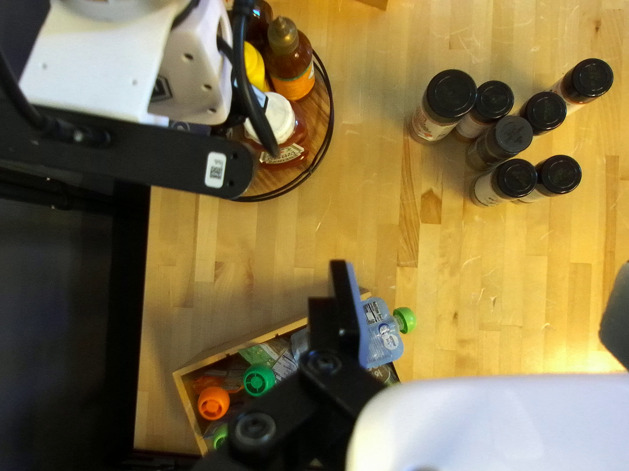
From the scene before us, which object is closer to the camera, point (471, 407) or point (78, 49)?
point (471, 407)

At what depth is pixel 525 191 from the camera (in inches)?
20.73

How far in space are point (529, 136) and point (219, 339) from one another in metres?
0.47

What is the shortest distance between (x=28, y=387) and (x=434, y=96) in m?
0.66

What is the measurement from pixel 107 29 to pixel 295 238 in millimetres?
438

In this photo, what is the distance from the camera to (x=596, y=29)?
641mm

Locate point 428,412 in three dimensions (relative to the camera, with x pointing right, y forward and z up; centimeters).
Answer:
(1.9, 7.5, -2.9)

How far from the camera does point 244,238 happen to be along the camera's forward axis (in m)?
0.65

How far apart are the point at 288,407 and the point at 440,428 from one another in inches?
1.48

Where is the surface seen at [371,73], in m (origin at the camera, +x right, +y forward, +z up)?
(0.079, 0.650, 0.227)

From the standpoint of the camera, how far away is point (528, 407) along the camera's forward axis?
0.250ft

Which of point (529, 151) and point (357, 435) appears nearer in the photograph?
point (357, 435)

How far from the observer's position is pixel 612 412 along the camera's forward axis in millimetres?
76

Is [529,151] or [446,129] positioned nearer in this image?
[446,129]

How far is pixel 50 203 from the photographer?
668 mm

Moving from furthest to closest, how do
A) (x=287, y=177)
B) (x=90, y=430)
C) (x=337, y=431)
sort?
1. (x=90, y=430)
2. (x=287, y=177)
3. (x=337, y=431)

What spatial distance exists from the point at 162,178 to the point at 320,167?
42.5 centimetres

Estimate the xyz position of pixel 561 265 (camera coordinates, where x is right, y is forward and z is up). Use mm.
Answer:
(328, 628, -40)

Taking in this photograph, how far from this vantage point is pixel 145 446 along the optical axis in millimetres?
635

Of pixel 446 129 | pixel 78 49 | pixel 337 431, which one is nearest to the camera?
pixel 337 431

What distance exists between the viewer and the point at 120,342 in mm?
861

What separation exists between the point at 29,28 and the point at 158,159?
56.5 centimetres

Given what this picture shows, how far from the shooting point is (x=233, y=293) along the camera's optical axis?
0.64 metres
